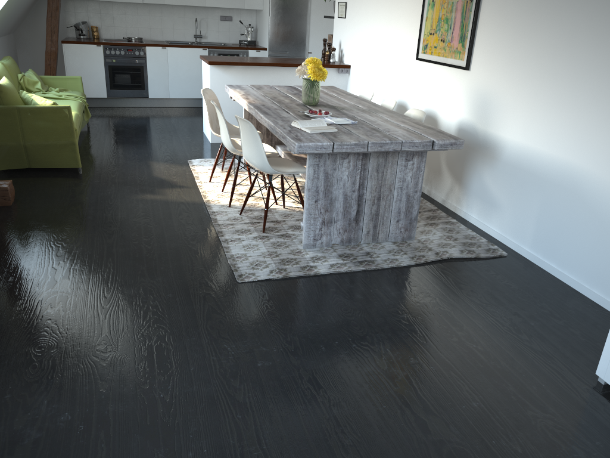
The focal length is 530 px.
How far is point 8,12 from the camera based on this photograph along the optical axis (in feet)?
19.8

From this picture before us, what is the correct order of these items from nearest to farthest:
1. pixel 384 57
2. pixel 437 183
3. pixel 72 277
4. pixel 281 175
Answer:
pixel 72 277, pixel 281 175, pixel 437 183, pixel 384 57

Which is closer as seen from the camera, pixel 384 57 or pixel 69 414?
pixel 69 414

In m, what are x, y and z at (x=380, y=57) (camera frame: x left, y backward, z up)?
(-0.79, -5.52, 1.79)

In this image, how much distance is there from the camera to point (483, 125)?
3988mm

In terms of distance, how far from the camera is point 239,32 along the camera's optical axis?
8.66 meters

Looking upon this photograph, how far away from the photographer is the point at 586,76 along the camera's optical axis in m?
3.06

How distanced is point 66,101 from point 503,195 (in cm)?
452

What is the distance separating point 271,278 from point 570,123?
2.04 metres

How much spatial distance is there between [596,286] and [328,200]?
66.1 inches

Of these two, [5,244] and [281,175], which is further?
[281,175]

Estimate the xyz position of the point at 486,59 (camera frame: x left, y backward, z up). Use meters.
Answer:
(-1.34, -3.90, 1.25)

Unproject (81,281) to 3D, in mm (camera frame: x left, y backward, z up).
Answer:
(1267, -3000, -296)

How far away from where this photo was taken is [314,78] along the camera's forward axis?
4079 millimetres

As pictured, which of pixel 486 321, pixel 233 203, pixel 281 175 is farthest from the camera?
pixel 233 203

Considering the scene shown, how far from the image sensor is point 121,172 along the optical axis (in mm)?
4937

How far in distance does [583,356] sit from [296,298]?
4.84 ft

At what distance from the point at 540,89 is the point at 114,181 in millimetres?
3475

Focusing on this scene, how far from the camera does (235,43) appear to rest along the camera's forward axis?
868cm

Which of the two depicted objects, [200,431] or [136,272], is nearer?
[200,431]

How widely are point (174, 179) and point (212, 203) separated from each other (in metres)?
0.74

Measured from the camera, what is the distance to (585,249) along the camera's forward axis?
316 cm

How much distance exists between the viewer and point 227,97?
602cm
